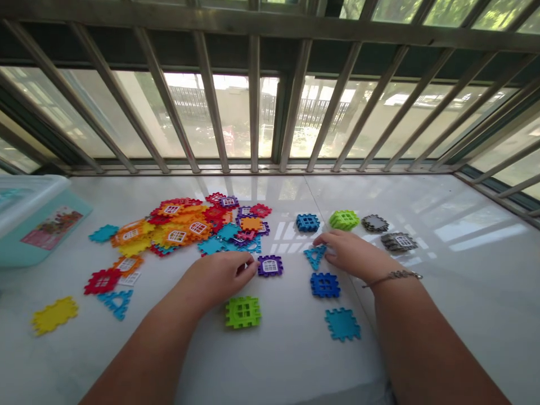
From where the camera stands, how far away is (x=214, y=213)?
46.2 cm

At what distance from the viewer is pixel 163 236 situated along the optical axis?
1.246 ft

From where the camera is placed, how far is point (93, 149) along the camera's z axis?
0.68 meters

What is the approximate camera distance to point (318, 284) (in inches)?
13.13

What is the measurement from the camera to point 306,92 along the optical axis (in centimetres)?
542.5

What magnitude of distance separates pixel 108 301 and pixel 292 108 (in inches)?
25.81

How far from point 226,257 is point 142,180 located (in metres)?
0.53

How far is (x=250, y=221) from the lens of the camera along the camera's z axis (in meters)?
0.44

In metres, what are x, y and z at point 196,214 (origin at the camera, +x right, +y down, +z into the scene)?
(-0.185, 0.042, 0.434)

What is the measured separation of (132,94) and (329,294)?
7.160 feet

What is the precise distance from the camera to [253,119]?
45.4cm

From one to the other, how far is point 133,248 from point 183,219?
0.411 ft

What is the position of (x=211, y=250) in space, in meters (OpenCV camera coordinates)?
(-0.130, 0.142, 0.382)

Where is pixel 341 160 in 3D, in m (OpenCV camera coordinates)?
(0.244, -0.188, 0.607)

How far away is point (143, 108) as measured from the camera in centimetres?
157.1

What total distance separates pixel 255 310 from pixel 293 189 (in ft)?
1.87

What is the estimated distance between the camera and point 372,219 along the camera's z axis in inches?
18.29
